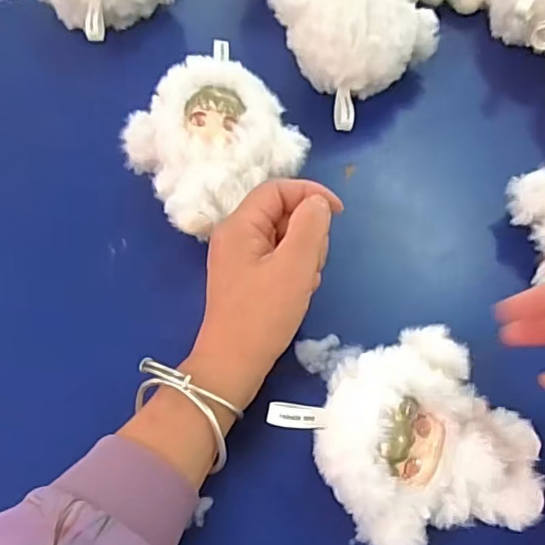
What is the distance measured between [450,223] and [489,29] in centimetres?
20.7

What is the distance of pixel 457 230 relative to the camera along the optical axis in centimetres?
44.2

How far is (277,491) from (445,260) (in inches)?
8.45

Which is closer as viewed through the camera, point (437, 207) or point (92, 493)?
point (92, 493)

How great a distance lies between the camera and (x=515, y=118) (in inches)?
19.97

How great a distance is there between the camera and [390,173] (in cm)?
47.4

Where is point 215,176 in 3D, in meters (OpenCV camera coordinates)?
(-0.039, -0.061, 0.411)

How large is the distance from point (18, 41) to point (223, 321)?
372mm

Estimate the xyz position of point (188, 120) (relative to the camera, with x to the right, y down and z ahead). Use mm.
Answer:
(-59, -101, 425)

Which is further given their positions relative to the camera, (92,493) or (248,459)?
(248,459)

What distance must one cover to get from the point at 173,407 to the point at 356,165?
264 mm

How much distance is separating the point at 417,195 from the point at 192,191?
0.18 metres

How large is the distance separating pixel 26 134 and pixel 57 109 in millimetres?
38

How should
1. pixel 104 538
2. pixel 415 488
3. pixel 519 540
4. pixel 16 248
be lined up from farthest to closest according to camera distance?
pixel 16 248, pixel 519 540, pixel 415 488, pixel 104 538

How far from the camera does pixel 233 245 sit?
33.1 centimetres

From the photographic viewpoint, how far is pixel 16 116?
52.7cm

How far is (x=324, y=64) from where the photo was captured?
481 mm

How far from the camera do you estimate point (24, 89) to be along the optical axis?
1.760 ft

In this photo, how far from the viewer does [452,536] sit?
0.31m

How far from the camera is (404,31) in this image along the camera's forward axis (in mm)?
474

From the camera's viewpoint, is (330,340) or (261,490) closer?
(261,490)

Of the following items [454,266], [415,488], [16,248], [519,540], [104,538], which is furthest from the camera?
[16,248]

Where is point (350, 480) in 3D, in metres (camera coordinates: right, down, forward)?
(0.041, 0.109, 0.280)
